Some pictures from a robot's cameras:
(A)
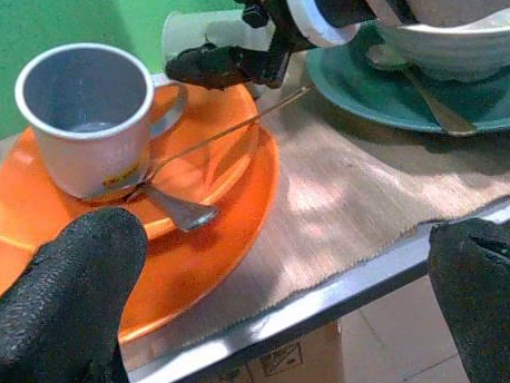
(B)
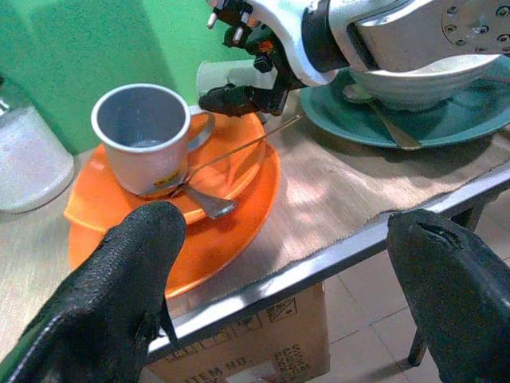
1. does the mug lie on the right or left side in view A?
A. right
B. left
B
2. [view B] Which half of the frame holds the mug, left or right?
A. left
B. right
A
